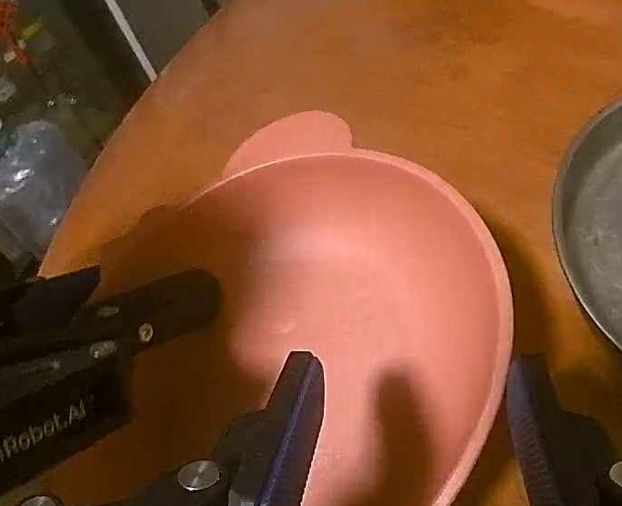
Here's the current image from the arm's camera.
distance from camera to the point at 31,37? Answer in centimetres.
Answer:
141.8 cm
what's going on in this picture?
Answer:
a robot gripper has its open jaws on either side of the rim of a pink bowl on a wooden table, with another robot arm reaching in from the left and a grey metal dish at the right edge.
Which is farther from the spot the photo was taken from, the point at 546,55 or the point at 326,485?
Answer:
The point at 546,55
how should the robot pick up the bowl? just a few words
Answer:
pinch the rim gently and keep it level
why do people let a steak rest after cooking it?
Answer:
resting helps the meat hold on to its juices when it's cut.
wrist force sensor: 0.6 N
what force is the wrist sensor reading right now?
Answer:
the wrist sensor is reading 0.6 N.
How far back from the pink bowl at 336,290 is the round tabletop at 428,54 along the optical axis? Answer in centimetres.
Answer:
8.1 cm
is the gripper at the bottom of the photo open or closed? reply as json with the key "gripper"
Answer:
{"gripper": "open"}
